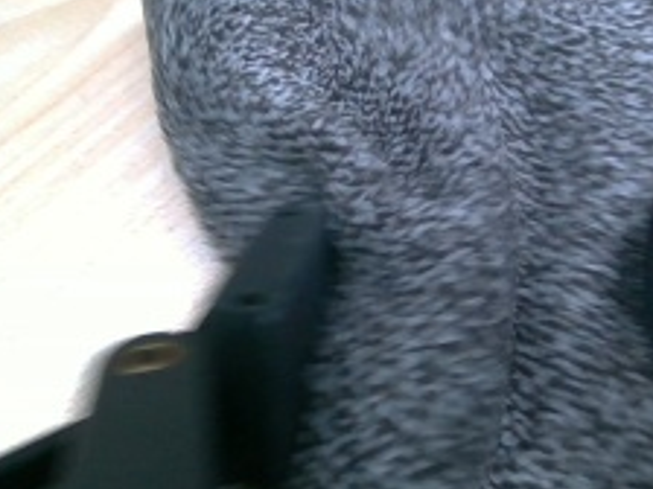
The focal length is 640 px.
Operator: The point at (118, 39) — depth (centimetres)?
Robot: 15.2 centimetres
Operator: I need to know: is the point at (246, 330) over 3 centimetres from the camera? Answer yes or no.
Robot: yes
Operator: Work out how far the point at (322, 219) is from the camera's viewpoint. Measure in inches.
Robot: 3.7 inches
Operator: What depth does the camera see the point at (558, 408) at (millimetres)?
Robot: 85 millimetres
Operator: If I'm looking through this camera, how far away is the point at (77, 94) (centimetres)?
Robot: 14.7 centimetres
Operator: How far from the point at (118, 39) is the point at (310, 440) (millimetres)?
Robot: 109 millimetres
